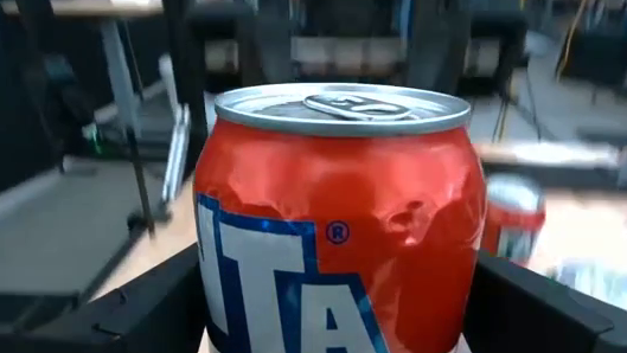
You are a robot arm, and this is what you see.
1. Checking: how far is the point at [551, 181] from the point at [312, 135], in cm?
69.0 centimetres
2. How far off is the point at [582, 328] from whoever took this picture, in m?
0.062 metres
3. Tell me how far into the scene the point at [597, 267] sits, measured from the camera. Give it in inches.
11.2 inches
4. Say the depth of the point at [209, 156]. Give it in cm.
7.3 centimetres
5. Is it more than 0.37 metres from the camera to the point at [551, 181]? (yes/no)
yes
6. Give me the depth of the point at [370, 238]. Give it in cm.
6.3 centimetres
